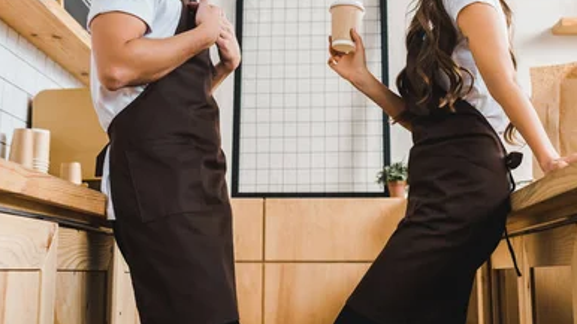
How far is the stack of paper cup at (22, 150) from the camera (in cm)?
251.2
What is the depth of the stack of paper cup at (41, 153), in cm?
253.1
